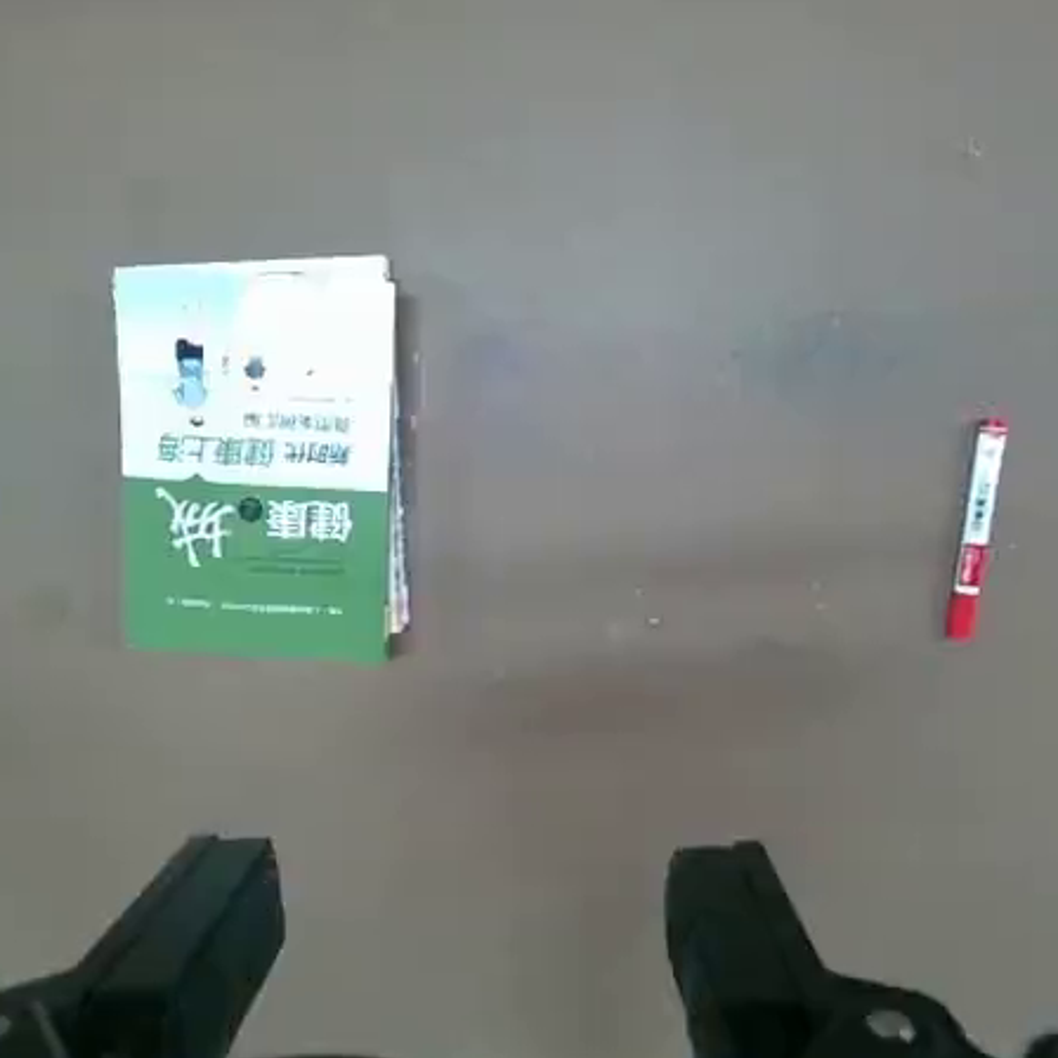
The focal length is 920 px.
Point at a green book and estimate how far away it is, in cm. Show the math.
Pixel: (256, 367)
Opposite edges: (255, 263), (267, 655)
Apparent span = √((267 − 255)² + (655 − 263)²) = 392 px
Real span ≈ 24.7 cm
Depth = focal length × real span ÷ apparent span = 920 × 24.7 ÷ 392 = 58.0 cm
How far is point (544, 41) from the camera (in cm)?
55.7
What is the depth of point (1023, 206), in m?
0.557
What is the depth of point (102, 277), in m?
0.600
